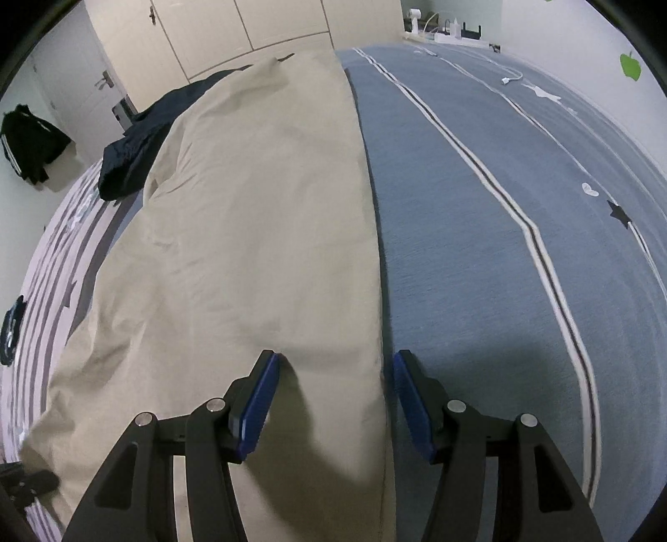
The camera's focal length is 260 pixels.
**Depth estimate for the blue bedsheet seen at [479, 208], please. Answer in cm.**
Around 16.1 cm.

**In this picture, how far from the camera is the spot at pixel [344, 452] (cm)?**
The spot at pixel [344, 452] sits about 10.0 cm away.

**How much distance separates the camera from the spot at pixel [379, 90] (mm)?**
Close to 292 mm.

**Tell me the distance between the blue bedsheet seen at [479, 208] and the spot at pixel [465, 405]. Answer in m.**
Estimated: 0.148 m.

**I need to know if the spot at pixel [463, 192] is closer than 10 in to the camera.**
Yes.

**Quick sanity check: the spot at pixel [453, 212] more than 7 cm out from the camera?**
Yes.

